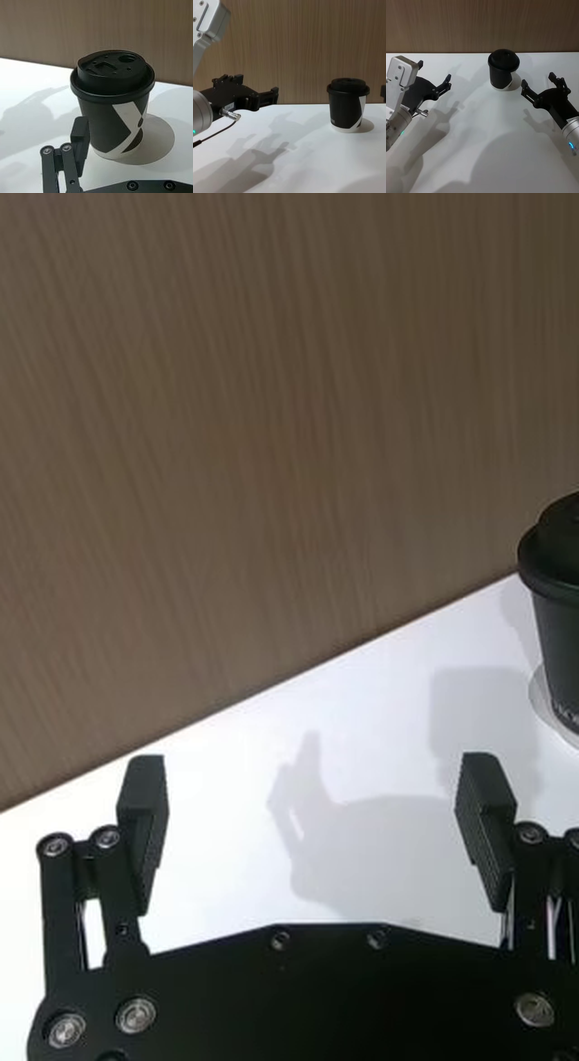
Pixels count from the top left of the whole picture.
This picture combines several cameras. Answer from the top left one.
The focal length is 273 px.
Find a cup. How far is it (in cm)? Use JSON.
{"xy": [111, 109], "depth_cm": 26.4}
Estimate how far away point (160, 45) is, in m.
0.432
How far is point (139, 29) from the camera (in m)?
0.431
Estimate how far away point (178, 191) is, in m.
0.112
